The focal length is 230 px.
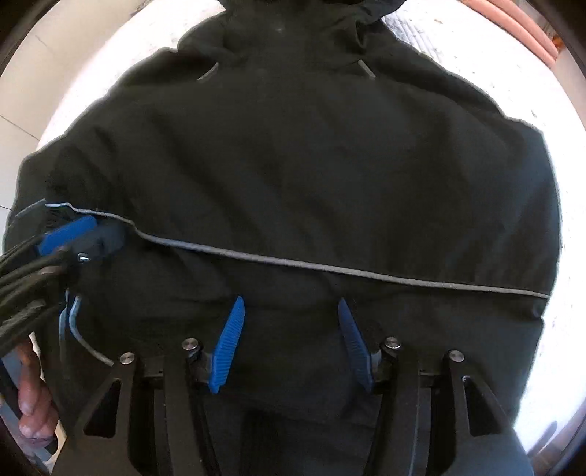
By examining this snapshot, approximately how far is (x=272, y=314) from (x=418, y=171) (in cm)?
14.3

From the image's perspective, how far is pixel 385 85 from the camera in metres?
0.152

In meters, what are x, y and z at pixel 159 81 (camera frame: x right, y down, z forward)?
(-0.139, -0.170, 0.161)

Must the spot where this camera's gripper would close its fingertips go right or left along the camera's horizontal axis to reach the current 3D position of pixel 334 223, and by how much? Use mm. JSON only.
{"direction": "right", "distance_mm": 26}

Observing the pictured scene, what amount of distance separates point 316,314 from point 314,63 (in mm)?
208

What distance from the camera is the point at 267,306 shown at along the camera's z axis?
135 mm

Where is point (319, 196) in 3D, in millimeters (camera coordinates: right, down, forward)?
(18, -29, 141)

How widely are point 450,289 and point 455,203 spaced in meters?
0.064

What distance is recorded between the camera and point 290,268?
137 millimetres

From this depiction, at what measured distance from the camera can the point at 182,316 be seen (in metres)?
0.131

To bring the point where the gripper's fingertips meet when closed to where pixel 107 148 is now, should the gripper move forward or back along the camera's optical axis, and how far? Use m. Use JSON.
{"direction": "forward", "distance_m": 0.024}

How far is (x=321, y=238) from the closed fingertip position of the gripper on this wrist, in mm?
44

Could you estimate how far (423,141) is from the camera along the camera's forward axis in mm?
145

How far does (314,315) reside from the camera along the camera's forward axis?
0.133 meters

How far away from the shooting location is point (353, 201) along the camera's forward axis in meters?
0.140

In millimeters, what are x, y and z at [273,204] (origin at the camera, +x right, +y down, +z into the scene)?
(-12, -24, 142)

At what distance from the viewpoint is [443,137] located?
144mm

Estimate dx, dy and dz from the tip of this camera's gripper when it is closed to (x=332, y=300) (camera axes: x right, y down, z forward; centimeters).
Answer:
(2.4, -0.1, 0.4)

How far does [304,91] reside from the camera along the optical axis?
0.497 feet

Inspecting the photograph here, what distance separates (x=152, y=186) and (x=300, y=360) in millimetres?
163

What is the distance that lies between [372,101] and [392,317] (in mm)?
164

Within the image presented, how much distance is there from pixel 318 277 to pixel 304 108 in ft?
0.408
